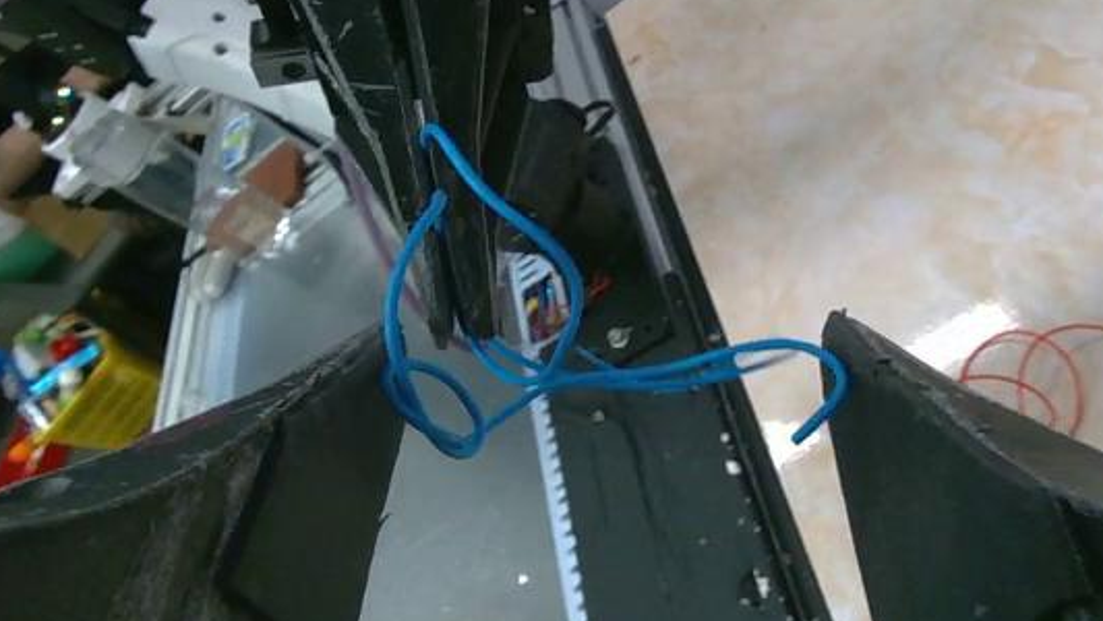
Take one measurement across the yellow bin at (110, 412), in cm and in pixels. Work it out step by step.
True size ≈ 29.4 cm
Edge pixels: (82, 446), (138, 359)
Apparent size = √((138 - 82)² + (446 - 359)²) = 103 px
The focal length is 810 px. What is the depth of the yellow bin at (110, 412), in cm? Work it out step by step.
Distance from the camera = focal length × true size / apparent size = 810 × 29.4 / 103 = 231.2 cm
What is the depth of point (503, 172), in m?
0.202
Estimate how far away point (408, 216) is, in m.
0.167
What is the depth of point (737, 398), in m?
0.479
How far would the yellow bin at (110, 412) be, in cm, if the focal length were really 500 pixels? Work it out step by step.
Distance from the camera = focal length × true size / apparent size = 500 × 29.4 / 103 = 142.7 cm
